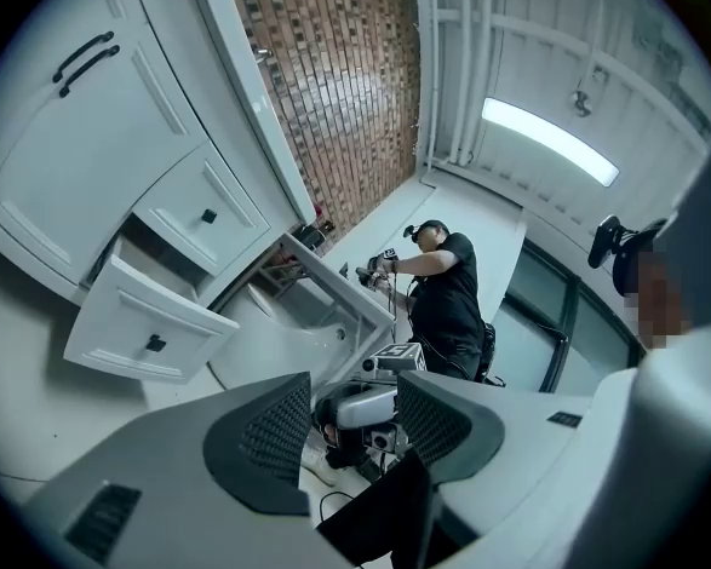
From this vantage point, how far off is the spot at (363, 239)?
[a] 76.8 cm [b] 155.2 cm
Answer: [b]
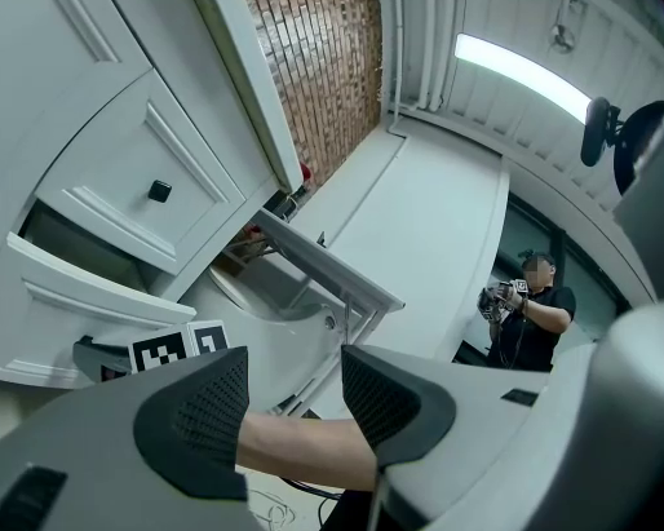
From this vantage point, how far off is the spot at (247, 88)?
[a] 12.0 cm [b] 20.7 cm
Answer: [b]
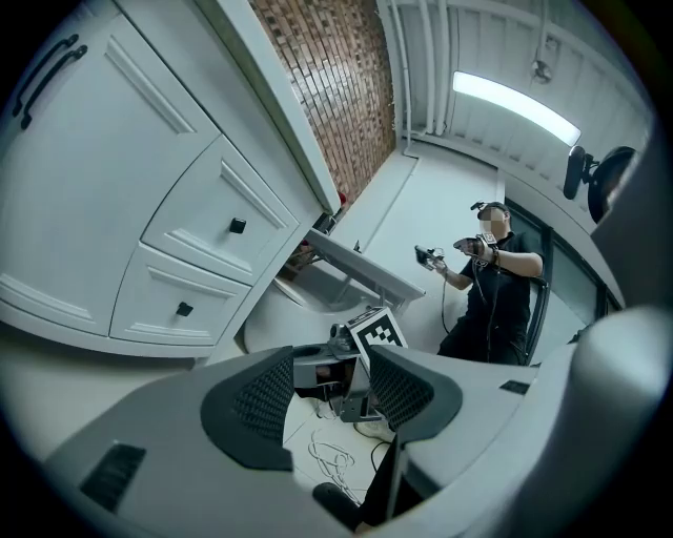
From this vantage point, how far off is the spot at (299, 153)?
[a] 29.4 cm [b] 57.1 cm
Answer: [a]
